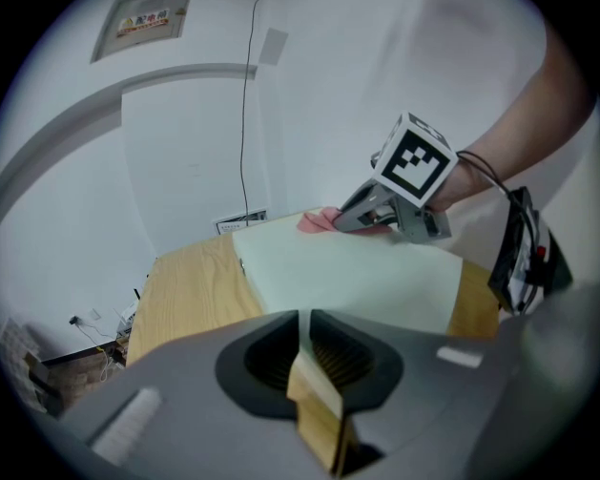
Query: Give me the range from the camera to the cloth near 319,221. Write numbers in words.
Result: twenty-five centimetres
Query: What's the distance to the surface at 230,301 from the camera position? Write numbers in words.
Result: twenty centimetres
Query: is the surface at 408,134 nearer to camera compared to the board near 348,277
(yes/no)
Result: yes
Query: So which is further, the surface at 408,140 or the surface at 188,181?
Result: the surface at 188,181
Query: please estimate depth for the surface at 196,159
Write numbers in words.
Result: fifty-three centimetres
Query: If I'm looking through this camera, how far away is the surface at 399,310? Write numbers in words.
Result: twelve centimetres
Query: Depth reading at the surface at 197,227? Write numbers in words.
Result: sixty-five centimetres
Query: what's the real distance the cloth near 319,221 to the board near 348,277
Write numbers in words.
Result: thirteen centimetres
